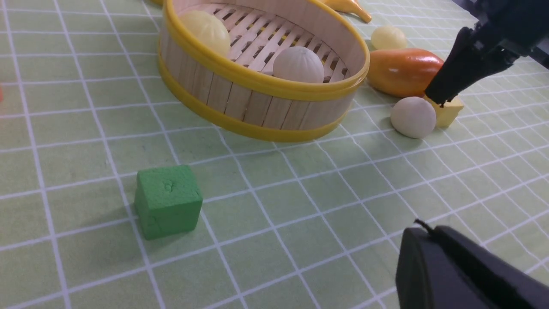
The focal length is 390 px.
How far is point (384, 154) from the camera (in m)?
0.415
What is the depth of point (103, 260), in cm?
24.1
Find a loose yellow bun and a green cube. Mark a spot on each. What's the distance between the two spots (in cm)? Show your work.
Loose yellow bun: at (388, 37), depth ~ 57.9 cm
Green cube: at (168, 201), depth ~ 24.7 cm
Offset across the image ~ 31.5 cm
Depth offset = 57.9 - 24.7 = 33.2 cm
Total distance = sqrt(offset across the image**2 + depth offset**2) = sqrt(31.5**2 + 33.2**2) = 45.8 cm
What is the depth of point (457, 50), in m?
0.372
